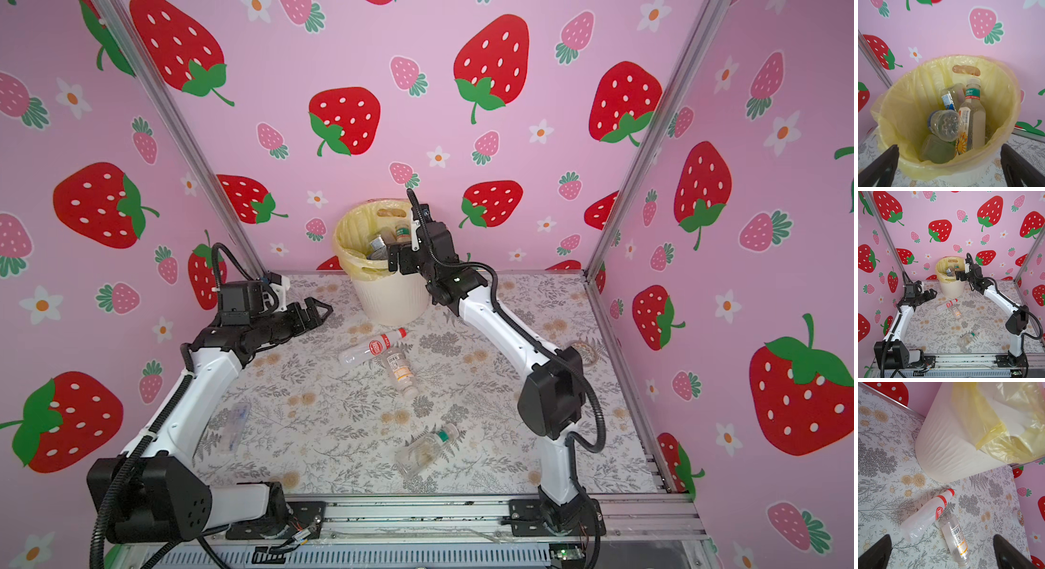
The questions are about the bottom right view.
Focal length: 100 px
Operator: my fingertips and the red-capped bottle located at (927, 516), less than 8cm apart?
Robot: No.
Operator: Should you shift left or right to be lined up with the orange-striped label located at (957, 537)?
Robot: Right.
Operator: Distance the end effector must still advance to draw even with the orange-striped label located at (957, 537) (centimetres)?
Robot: 14.4cm.
